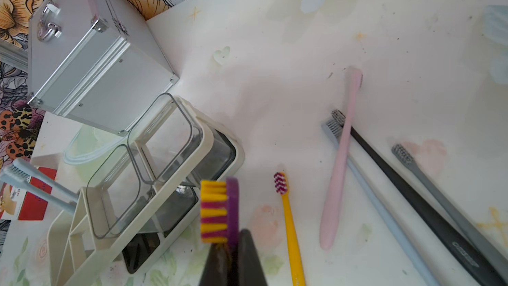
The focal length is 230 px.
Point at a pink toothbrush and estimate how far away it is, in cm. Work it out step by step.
Location: (335, 190)
Edge pixels: (325, 249), (355, 68)
Size in the image = sqrt((355 - 325)**2 + (249 - 68)**2) = 183 px
Real size ~ 19.5 cm
Distance = focal length * real size / size in the image = 230 * 19.5 / 183 = 24.5 cm
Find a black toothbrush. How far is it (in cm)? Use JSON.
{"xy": [469, 257], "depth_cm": 18.3}
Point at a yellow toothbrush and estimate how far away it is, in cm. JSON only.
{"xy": [280, 178], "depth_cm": 26.5}
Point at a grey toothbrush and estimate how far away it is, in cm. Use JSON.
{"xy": [501, 264], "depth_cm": 17.7}
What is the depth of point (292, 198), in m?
0.267
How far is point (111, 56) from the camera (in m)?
0.337
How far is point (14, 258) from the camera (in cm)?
49.4
